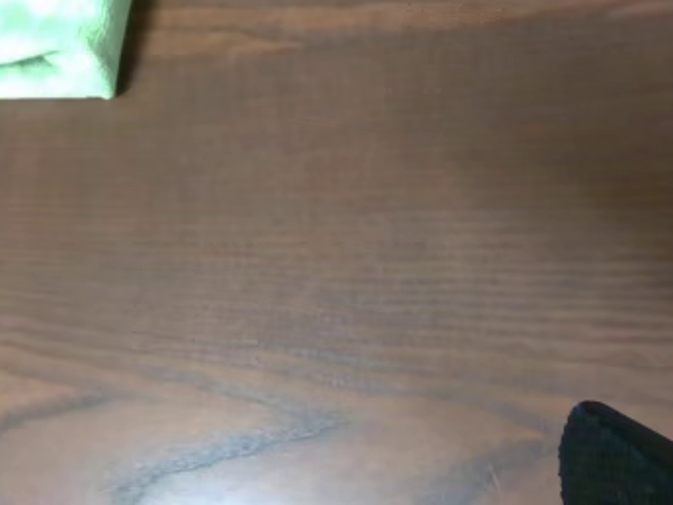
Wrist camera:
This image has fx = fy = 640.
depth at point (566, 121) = 0.280 m.
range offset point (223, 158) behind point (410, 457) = 0.047 m.
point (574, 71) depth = 0.284 m.
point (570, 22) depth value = 0.289 m.
